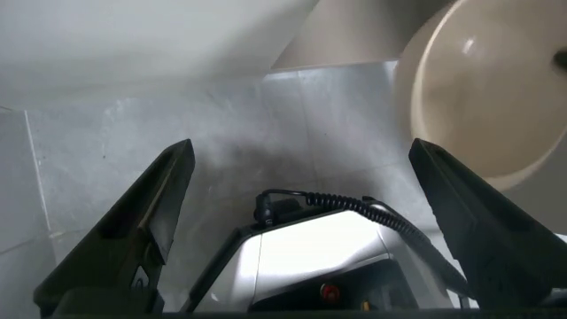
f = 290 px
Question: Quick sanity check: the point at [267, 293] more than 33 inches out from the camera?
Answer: No

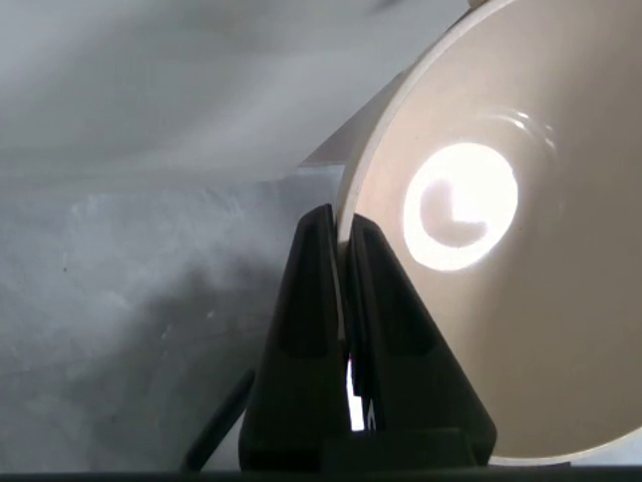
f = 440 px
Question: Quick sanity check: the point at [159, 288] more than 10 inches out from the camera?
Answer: Yes

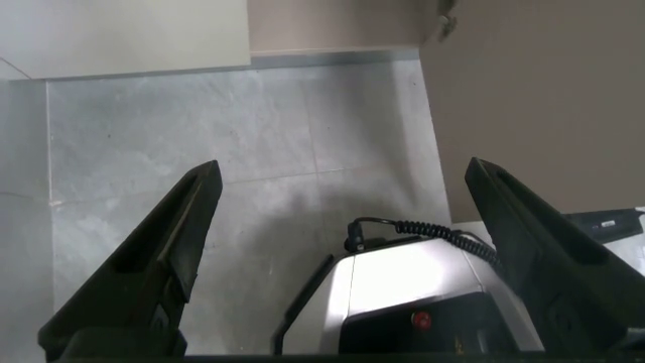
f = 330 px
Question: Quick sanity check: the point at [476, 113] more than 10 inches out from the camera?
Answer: Yes

